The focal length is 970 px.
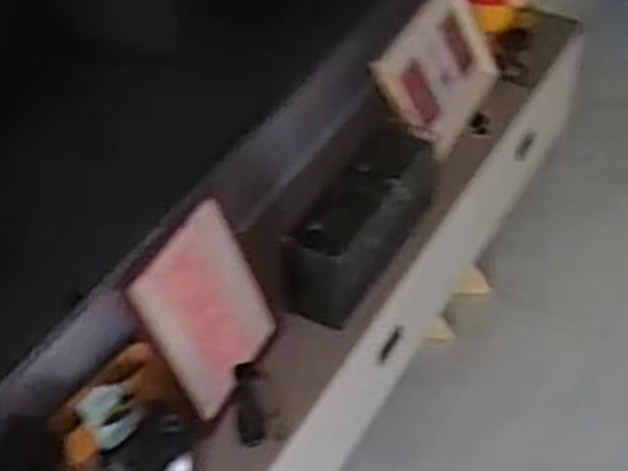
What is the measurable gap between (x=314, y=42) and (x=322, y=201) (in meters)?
0.440

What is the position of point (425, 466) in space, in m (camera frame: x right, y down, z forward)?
(0.202, 0.417, 1.727)

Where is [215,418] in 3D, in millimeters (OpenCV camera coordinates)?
(-132, 247, 1298)

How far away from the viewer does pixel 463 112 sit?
175.8cm

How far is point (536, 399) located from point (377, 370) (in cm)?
40.6

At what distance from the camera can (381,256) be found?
151.1cm

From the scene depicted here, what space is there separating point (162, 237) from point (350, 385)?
16.58 inches

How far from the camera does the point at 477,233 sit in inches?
71.01

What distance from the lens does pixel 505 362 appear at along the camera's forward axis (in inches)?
72.93

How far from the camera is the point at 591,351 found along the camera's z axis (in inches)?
72.74

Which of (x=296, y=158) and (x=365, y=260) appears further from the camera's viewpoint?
(x=296, y=158)

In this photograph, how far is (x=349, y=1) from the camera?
5.772ft

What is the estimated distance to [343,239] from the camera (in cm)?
143.8

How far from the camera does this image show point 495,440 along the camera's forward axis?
176.5 cm

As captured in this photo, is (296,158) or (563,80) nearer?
(296,158)

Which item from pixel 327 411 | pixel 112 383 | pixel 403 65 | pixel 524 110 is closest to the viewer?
pixel 112 383

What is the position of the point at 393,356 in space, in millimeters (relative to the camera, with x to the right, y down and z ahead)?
(134, 202, 1613)

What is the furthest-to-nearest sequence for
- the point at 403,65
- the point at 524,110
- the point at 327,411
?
the point at 524,110, the point at 403,65, the point at 327,411

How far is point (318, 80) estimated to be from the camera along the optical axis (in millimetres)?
1747

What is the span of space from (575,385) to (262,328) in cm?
72.4

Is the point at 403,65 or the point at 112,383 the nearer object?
the point at 112,383

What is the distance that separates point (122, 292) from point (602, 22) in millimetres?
1786

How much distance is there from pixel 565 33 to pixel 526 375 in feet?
2.287
